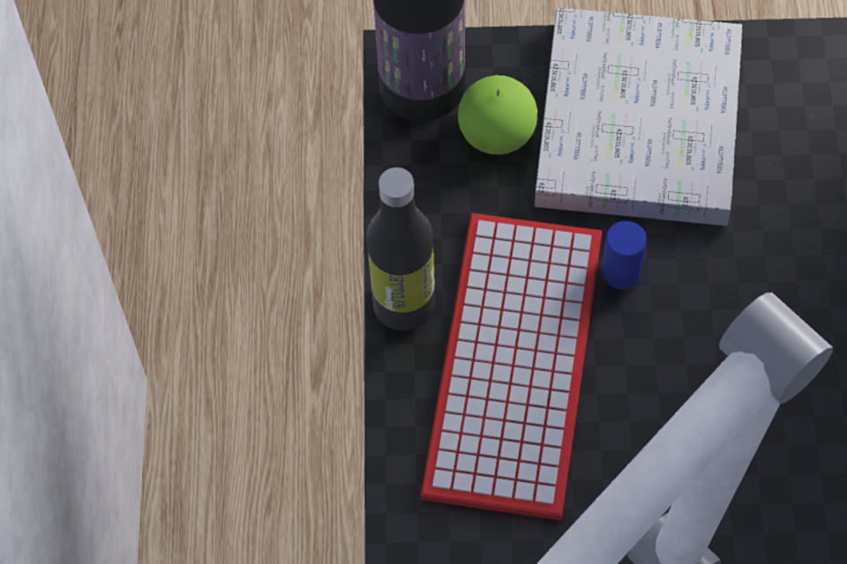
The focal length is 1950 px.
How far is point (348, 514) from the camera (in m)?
2.727
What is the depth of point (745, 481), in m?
1.795
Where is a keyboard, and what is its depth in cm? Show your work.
Pixel: (513, 367)
Endpoints: (446, 356), (580, 375)
Apparent size = sqrt((580 - 446)**2 + (375 - 356)**2) = 135 px
Real size ~ 12.8 cm
Depth = focal length * real size / apparent size = 1950 * 12.8 / 135 = 184.9 cm
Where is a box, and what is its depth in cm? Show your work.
Pixel: (640, 116)
Endpoints: (545, 106), (735, 125)
Apparent size = sqrt((735 - 545)**2 + (125 - 106)**2) = 191 px
Real size ~ 18.9 cm
Depth = focal length * real size / apparent size = 1950 * 18.9 / 191 = 193.0 cm
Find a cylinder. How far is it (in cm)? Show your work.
Pixel: (624, 255)
Endpoints: (605, 252), (643, 257)
Apparent size = sqrt((643 - 605)**2 + (257 - 252)**2) = 38 px
Real size ~ 3.7 cm
Depth = focal length * real size / apparent size = 1950 * 3.7 / 38 = 189.9 cm
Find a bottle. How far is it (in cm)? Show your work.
Pixel: (401, 256)
Endpoints: (368, 252), (433, 246)
Apparent size = sqrt((433 - 368)**2 + (252 - 246)**2) = 65 px
Real size ~ 5.9 cm
Depth = focal length * real size / apparent size = 1950 * 5.9 / 65 = 177.0 cm
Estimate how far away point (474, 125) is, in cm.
191.4
